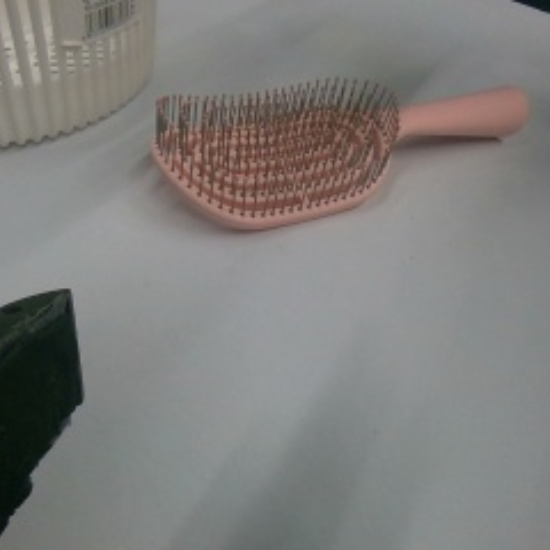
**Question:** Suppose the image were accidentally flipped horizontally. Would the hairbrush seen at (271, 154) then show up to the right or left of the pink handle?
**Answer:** Right

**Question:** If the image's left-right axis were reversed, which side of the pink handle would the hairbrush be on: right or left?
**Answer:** Right

